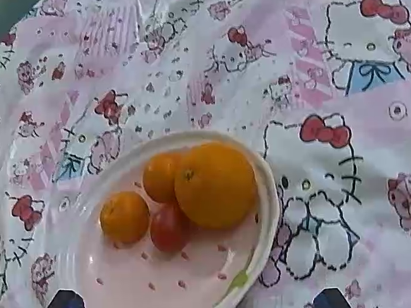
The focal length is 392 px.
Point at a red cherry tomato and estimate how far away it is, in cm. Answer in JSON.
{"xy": [168, 226], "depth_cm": 30.2}
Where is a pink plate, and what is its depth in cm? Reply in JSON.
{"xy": [150, 305], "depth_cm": 29.6}
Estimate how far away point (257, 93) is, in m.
0.350
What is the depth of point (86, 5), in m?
0.588
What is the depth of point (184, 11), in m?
0.486
